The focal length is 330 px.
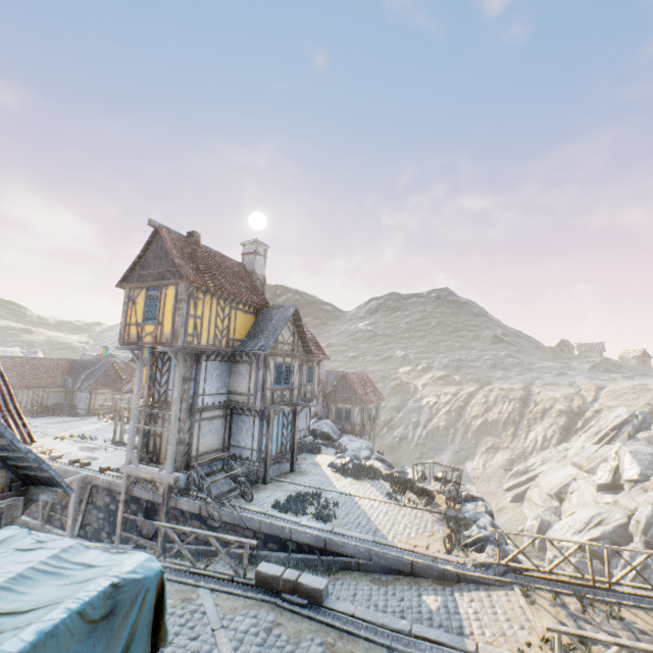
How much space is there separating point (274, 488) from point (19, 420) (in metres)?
11.0

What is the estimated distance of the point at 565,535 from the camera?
26922 millimetres

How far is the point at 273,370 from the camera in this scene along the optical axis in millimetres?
18609

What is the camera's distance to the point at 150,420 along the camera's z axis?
1725 centimetres

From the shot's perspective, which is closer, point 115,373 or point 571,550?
point 571,550

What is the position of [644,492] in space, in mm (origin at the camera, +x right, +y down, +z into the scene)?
(25598, 13354, 26297)

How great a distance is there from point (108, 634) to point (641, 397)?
70.6m

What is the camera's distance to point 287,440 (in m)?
19.9

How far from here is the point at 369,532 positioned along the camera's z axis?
1276 centimetres

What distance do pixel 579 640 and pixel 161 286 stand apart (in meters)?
18.4

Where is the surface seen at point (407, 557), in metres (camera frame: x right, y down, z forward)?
(2.73, 7.77, 10.98)

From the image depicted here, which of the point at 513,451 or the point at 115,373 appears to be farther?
the point at 513,451

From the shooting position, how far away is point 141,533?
15.6 m

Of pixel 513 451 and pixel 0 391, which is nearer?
pixel 0 391

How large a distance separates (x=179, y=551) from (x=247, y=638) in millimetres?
9009

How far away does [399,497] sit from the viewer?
16.4 metres

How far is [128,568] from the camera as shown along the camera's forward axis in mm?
4871

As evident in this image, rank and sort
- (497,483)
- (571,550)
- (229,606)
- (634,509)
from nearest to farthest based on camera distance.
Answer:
1. (229,606)
2. (571,550)
3. (634,509)
4. (497,483)

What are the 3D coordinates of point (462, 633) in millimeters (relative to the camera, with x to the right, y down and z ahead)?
(3474, 7821, 8328)

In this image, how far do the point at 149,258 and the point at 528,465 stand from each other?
48.4m

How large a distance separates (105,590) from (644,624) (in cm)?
1252

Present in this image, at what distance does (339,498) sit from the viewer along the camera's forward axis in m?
16.0

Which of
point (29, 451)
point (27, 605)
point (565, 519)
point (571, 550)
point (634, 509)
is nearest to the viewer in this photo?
point (27, 605)
